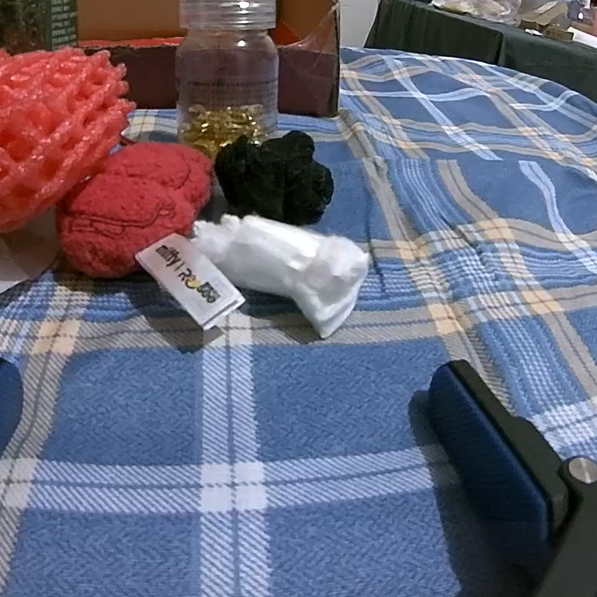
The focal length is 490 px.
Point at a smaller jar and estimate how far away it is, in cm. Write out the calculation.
Location: (226, 55)
Opposite edges: (176, 76), (278, 76)
Apparent span = 278 - 176 = 102 px
Physical span: about 4.2 cm
Distance = focal length * physical span / apparent span = 490 * 4.2 / 102 = 20.2 cm
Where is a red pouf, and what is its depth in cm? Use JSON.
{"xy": [146, 192], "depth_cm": 14.5}
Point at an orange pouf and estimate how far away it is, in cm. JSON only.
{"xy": [22, 128], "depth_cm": 11.4}
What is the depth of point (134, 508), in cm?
8.1
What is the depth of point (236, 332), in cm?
12.8
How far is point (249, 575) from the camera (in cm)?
7.0
